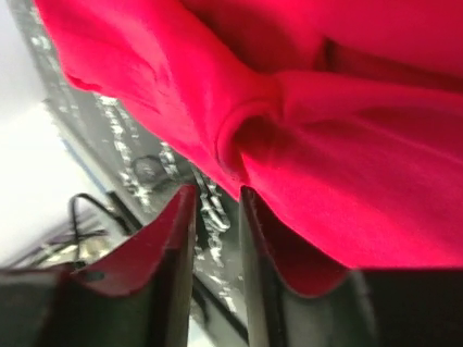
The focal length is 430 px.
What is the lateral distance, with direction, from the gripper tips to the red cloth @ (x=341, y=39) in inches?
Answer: right: 1.3 inches
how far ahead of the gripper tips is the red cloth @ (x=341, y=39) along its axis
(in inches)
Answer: approximately 0.4 inches
